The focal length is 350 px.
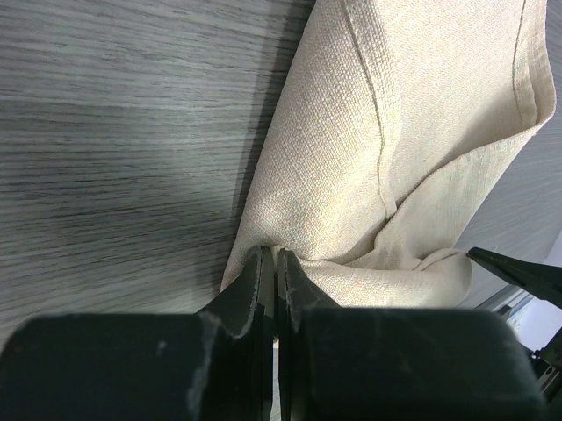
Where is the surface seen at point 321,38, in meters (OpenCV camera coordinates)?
(0.014, -0.062, 0.122)

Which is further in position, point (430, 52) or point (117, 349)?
point (430, 52)

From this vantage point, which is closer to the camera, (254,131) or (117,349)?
(117,349)

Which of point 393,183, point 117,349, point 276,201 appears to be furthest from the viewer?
point 393,183

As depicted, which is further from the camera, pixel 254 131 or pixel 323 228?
pixel 323 228

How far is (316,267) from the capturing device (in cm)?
16.4

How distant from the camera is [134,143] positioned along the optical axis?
104 mm

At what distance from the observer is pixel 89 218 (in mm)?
105

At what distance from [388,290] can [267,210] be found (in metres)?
0.098

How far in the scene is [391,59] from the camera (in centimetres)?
12.6

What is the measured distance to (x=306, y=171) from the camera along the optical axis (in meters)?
0.135

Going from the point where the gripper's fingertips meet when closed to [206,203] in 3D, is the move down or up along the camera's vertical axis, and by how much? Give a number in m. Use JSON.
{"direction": "up", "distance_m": 0.021}

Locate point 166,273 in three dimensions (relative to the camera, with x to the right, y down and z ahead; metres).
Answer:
(-0.044, 0.023, 0.130)

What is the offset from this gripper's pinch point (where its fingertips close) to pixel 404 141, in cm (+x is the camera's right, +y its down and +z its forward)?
(7.1, -5.7, 3.9)

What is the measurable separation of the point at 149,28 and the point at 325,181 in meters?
0.080

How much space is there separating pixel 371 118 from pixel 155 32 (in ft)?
0.267

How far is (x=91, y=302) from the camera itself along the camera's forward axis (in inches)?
4.55

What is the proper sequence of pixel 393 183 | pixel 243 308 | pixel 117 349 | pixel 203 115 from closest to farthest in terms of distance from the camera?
pixel 117 349
pixel 243 308
pixel 203 115
pixel 393 183

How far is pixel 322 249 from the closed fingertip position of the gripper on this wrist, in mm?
25

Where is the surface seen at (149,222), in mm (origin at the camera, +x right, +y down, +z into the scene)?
(-45, 3, 117)

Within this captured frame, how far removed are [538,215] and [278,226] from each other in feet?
1.607

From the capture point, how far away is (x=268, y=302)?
8.8 cm

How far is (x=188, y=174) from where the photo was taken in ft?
0.392

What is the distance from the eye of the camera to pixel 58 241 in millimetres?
102

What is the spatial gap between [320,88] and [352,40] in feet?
0.064

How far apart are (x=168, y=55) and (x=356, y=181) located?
89 mm

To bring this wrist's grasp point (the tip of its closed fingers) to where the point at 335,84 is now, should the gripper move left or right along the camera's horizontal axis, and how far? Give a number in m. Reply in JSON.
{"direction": "right", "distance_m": 0.023}
